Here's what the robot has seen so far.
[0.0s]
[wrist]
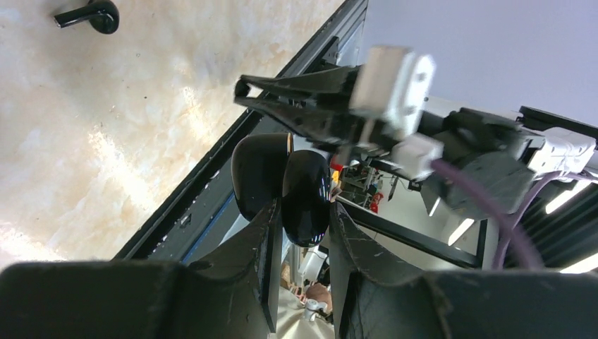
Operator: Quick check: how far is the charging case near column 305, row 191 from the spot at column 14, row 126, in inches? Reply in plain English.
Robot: Roughly 6.1 inches.
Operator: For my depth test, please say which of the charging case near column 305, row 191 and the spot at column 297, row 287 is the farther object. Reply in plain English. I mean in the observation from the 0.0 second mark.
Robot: The more distant is the spot at column 297, row 287.
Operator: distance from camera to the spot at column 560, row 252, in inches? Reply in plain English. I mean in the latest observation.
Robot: Somewhere near 122.2 inches.
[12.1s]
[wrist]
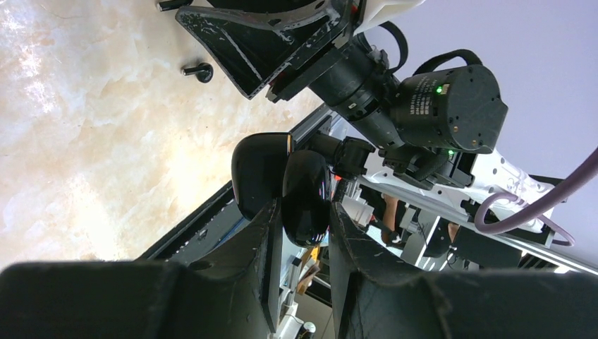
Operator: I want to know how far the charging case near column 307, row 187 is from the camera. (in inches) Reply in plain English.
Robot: 5.0 inches or so.
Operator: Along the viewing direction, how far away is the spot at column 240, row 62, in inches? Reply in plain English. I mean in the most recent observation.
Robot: Depth: 9.5 inches.
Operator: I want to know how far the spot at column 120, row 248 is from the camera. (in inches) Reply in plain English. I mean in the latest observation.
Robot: Somewhere near 11.1 inches.
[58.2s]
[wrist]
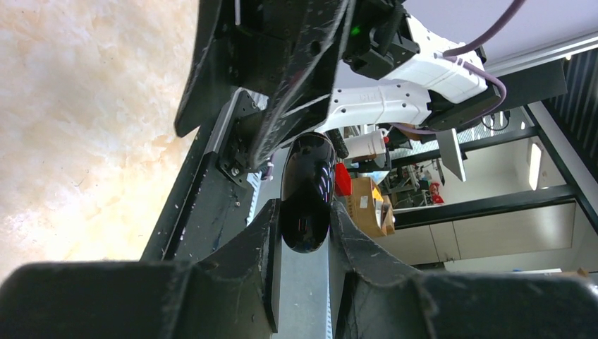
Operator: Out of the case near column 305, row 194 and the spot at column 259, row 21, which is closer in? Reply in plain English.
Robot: It looks like the case near column 305, row 194 is nearer.
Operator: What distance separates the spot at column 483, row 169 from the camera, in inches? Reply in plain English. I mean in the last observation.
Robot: The spot at column 483, row 169 sits about 185.7 inches away.
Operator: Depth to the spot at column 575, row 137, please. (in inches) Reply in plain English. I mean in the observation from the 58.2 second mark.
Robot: It's about 154.3 inches away.
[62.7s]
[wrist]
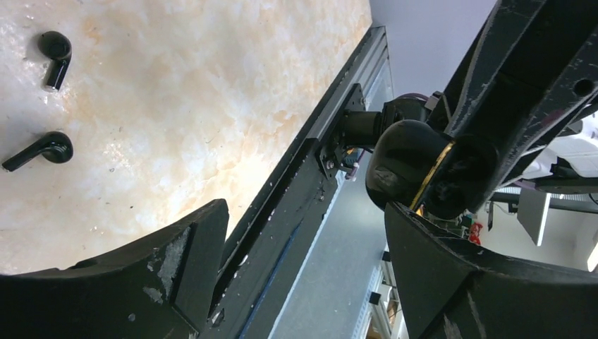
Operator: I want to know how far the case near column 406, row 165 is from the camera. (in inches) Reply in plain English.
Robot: It's about 5.3 inches away.
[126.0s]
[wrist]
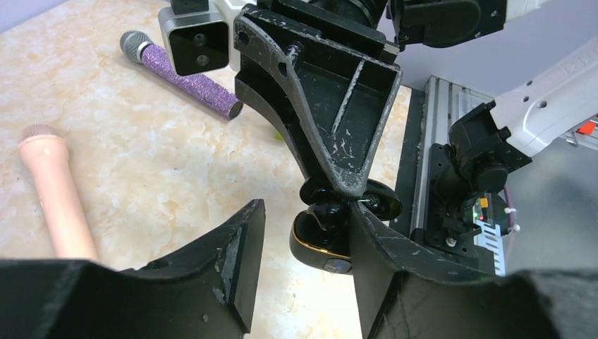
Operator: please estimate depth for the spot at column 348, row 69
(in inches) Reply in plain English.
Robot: Somewhere near 6.9 inches.
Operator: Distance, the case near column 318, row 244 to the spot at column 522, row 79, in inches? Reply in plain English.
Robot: Just about 26.7 inches.
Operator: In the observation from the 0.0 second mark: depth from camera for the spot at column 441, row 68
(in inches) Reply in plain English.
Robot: About 30.0 inches.
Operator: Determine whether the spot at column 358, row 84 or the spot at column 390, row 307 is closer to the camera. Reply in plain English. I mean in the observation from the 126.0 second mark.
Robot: The spot at column 390, row 307 is closest.
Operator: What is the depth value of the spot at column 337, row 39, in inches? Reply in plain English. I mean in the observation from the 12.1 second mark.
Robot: 7.7 inches from the camera.
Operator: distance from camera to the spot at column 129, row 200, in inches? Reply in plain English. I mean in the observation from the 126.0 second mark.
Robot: About 14.9 inches from the camera.
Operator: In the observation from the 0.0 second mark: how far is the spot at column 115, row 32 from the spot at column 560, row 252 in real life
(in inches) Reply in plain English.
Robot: It comes to 162.3 inches.
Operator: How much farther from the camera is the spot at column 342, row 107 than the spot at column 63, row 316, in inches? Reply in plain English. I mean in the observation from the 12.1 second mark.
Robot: 8.9 inches behind.
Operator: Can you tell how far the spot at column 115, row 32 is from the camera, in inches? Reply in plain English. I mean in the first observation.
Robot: That's 7.3 inches.
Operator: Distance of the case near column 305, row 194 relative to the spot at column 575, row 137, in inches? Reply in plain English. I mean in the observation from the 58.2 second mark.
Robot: Roughly 204.8 inches in a straight line.
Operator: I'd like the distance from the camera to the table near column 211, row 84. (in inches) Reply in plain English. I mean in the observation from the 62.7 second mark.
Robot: The depth is 10.8 inches.
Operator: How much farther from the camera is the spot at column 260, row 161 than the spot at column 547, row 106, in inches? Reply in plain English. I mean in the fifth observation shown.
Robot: Close to 5.5 inches.
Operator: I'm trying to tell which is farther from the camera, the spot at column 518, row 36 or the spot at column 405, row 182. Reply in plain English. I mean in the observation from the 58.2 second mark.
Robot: The spot at column 405, row 182 is further.
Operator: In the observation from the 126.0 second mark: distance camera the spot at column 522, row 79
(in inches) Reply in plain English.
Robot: 24.2 inches from the camera.
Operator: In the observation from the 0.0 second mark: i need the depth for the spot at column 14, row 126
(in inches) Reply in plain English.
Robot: Roughly 6.1 inches from the viewpoint.
